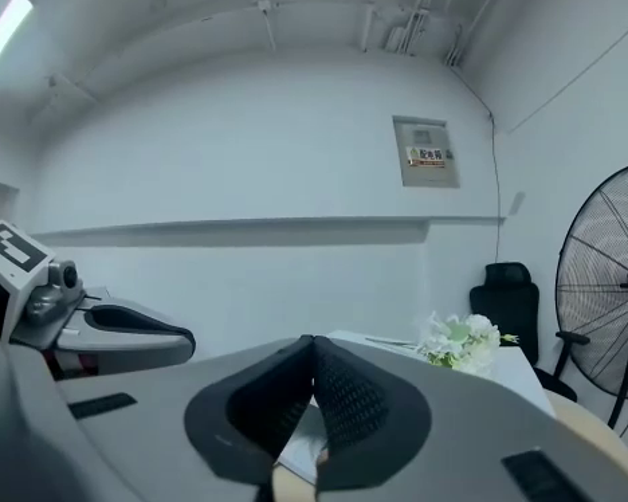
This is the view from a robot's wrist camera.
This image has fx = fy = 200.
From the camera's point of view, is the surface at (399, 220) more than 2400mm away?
no

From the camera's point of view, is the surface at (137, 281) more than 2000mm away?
no

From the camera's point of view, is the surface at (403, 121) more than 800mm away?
yes

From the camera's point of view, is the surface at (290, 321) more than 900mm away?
yes

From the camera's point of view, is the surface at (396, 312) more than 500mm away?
yes

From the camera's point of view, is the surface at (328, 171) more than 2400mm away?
no

